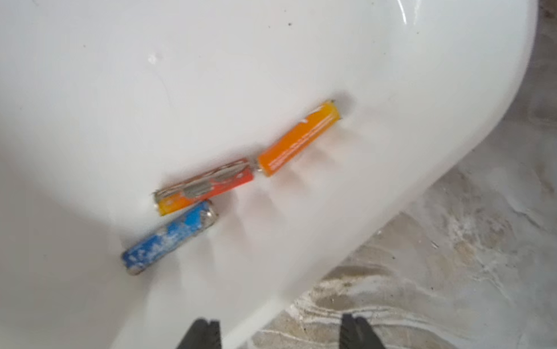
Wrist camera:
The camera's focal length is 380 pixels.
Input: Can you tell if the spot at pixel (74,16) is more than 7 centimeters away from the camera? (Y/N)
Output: Y
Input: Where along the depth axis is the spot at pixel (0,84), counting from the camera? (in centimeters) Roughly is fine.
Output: ~16 centimeters
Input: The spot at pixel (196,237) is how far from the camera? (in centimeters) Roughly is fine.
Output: ~19 centimeters
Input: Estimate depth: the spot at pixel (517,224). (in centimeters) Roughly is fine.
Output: ~20 centimeters
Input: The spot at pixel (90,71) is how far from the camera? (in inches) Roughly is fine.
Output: ~7 inches
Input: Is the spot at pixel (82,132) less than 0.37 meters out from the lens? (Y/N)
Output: Y
